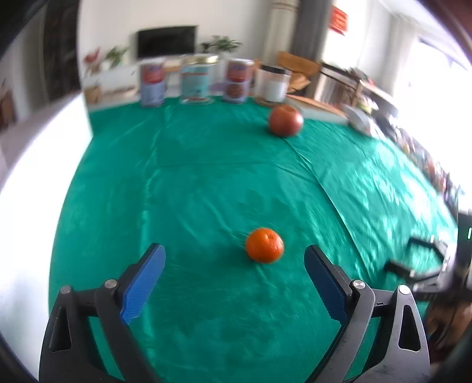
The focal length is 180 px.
Prompt: Which one is less deep in the scene, the apple or the orange?
Response: Should be the orange.

Prompt: What's the actual width across the orange?
Response: Best guess: 3.5 centimeters.

Prompt: I need the actual distance from the apple @ (285, 121) to the green tablecloth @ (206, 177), not the on-screen one.
Response: My estimate is 18.3 centimeters.

